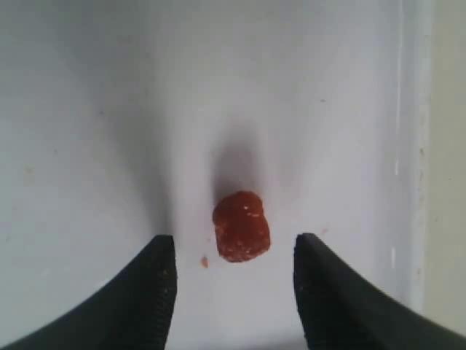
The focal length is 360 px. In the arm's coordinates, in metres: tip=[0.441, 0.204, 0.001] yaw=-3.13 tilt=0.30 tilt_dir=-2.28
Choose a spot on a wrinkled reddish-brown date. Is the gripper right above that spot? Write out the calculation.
Wrinkled reddish-brown date: at (242, 226)
Spot straight below the gripper: (235, 259)
Offset right in the image ≈ 0.002 m
Offset up in the image ≈ 0.012 m
Image right, in the arm's axes = (cos(yaw), sin(yaw)) = (cos(-3.13), sin(-3.13)) = (-1.000, -0.012)
Image up, in the arm's axes = (-sin(yaw), cos(yaw)) = (0.012, -1.000)
Move = offset right · image right + offset up · image up = 0.002 · (-1.000, -0.012) + 0.012 · (0.012, -1.000) = (-0.002, -0.012) m
New position = tip + move = (0.441, 0.204) + (-0.002, -0.012) = (0.439, 0.192) m
Distance to move = √((-0.002)² + (-0.012)²) = 0.012 m
Lined up (within 0.02 m)? 0.012 < 0.02, so yes
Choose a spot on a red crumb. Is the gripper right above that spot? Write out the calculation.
Red crumb: at (204, 262)
Spot straight below the gripper: (235, 259)
Offset right in the image ≈ -0.008 m
Offset up in the image ≈ -0.008 m
Image right, in the arm's axes = (cos(yaw), sin(yaw)) = (cos(-3.13), sin(-3.13)) = (-1.000, -0.012)
Image up, in the arm's axes = (-sin(yaw), cos(yaw)) = (0.012, -1.000)
Move = offset right · image right + offset up · image up = -0.008 · (-1.000, -0.012) + (-0.008) · (0.012, -1.000) = (0.008, 0.008) m
New position = tip + move = (0.441, 0.204) + (0.008, 0.008) = (0.449, 0.212) m
Distance to move = √(0.008² + 0.008²) = 0.011 m
Lined up (within 0.02 m)? 0.011 < 0.02, so yes
